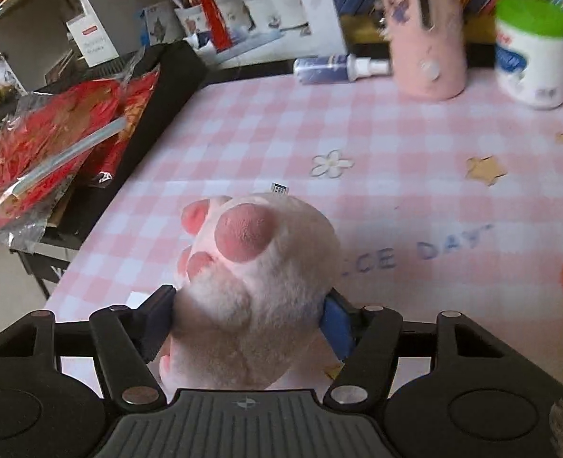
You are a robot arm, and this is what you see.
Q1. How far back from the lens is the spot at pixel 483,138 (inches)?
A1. 11.5 inches

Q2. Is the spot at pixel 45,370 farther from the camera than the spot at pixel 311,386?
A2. No

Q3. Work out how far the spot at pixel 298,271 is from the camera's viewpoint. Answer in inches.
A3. 4.7 inches

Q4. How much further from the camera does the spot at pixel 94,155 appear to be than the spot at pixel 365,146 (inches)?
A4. 2.1 inches

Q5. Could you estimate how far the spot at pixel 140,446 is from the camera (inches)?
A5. 1.7 inches

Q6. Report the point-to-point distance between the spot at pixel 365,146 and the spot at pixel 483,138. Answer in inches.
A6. 4.7 inches

